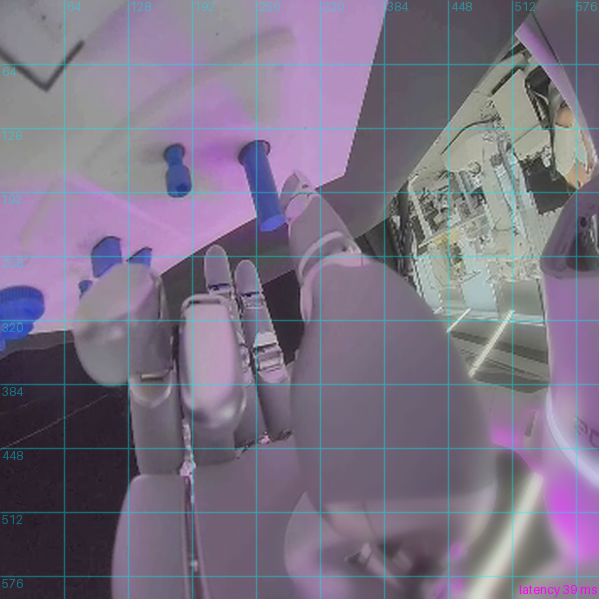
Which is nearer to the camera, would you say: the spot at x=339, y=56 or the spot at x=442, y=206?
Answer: The spot at x=339, y=56
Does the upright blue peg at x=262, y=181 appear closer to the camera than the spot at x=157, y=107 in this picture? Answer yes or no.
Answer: No
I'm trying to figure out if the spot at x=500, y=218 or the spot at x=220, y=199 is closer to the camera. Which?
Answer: The spot at x=220, y=199
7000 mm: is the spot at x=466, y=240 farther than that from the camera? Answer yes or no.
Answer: No
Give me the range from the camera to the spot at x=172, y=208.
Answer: ~144 mm
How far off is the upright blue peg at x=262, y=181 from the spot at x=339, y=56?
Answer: ~71 mm
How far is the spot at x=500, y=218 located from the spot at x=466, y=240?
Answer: ~737 mm
